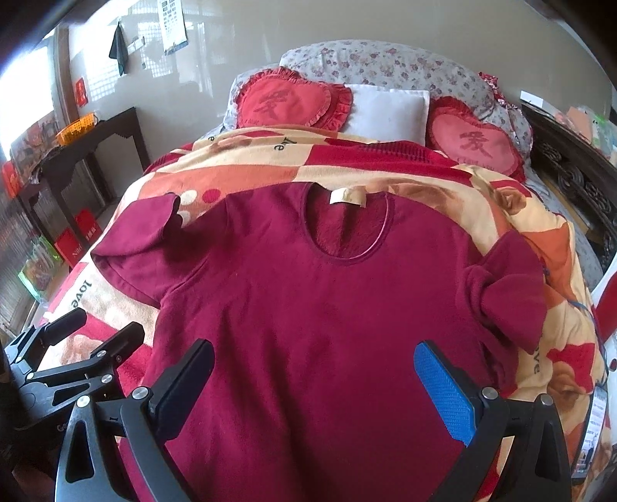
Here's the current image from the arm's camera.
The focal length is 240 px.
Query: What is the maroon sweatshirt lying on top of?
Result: A patterned blanket on the bed
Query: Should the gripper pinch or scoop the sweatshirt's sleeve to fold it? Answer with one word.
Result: Pinch
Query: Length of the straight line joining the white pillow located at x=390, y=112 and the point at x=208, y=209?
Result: 64.6cm
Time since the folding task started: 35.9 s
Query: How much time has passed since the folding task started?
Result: 35.9 s have passed since the folding task started.
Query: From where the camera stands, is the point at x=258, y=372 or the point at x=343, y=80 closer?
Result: the point at x=258, y=372
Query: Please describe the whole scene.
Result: A maroon sweatshirt is spread out on a bed covered with a colourful patterned blanket, with two black grippers reaching in from the bottom. Red frilled cushions and a white pillow sit at the far end of the bed. Dark wooden furniture stands on both sides, and bright light comes in from the left.
